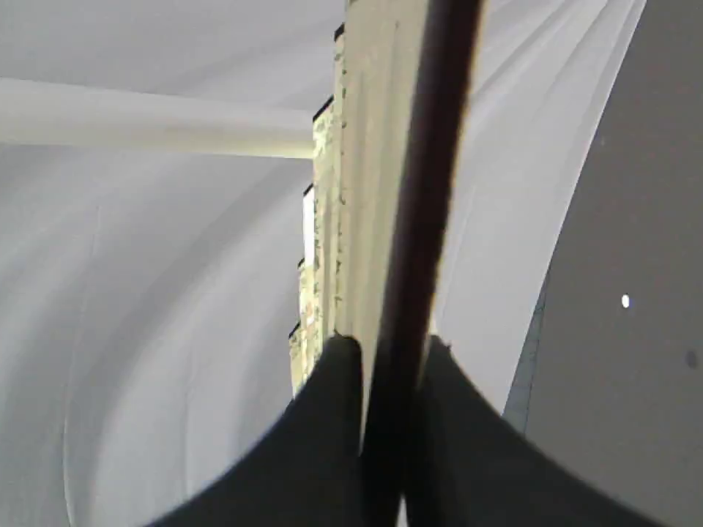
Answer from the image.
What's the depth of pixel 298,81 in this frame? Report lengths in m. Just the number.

1.18

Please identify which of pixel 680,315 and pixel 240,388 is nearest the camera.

pixel 240,388

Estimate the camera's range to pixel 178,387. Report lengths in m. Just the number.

1.40

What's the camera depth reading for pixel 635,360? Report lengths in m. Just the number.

3.28

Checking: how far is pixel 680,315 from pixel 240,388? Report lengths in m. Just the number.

2.37

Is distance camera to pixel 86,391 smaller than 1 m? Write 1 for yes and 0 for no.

0

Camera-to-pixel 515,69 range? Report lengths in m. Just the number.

1.21

